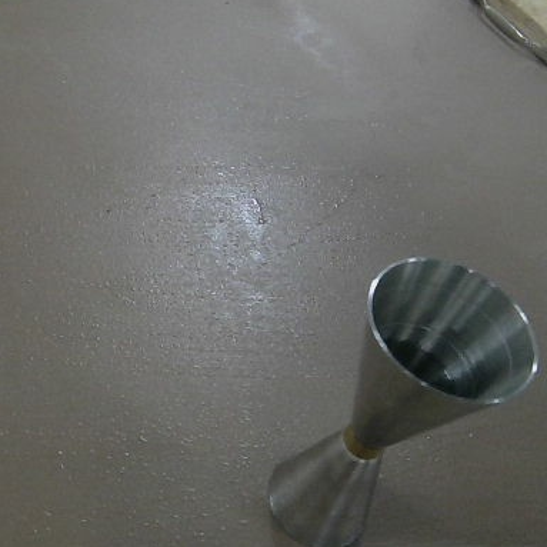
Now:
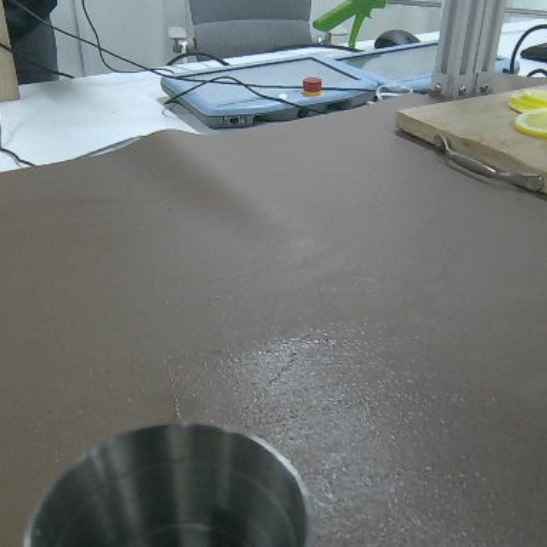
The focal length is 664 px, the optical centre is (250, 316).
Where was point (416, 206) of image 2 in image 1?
[451, 57]
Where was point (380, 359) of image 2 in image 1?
[421, 201]
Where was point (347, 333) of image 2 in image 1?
[395, 172]
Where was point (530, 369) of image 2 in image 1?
[533, 233]
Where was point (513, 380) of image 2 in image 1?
[520, 240]
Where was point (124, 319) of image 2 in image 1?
[203, 117]
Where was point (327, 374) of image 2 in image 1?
[380, 207]
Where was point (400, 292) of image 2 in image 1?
[437, 142]
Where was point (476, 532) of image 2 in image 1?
hidden
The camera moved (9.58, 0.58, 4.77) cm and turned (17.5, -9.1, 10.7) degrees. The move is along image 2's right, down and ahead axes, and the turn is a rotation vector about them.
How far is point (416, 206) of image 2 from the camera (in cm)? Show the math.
Match in image 1: (451, 57)
Lens distortion: small
With the camera's turn undone = (451, 57) rotated by (-17.5, 9.1, -10.7) degrees = (519, 222)
Parallax in x = 519 − 416 = 103 px
Pixels from centre = 519 − 250 = 269 px
Depth = (focal length × move right − pixels from centre × move ahead) / parallax = (664 × 9.58 − 269 × 4.77) / 103 = (6361.12 − 1283.13) / 103 = 5077.99 / 103 = 49.3 cm
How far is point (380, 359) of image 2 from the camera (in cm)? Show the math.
Match in image 1: (421, 201)
Lens distortion: small
With the camera's turn undone = (421, 201) rotated by (-17.5, 9.1, -10.7) degrees = (530, 363)
Parallax in x = 530 − 380 = 150 px
Pixels from centre = 530 − 250 = 280 px
Depth = (focal length × move right − pixels from centre × move ahead) / parallax = (664 × 9.58 − 280 × 4.77) / 150 = (6361.12 − 1335.6) / 150 = 5025.52 / 150 = 33.5 cm
